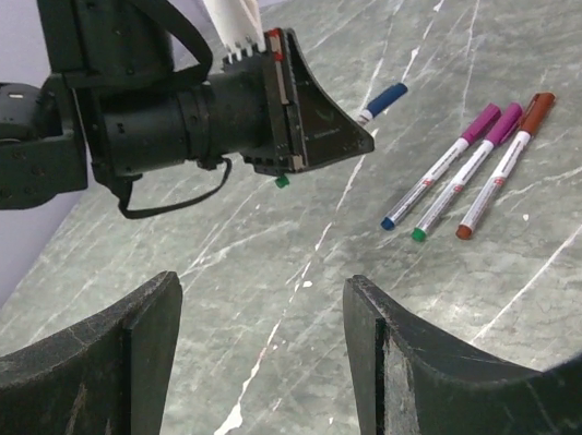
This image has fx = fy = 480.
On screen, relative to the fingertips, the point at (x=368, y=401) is lower.
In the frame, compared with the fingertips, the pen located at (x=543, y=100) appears higher.
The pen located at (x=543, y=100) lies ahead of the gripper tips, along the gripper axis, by 9.2 inches.
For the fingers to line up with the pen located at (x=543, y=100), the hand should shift 8.3 inches right.
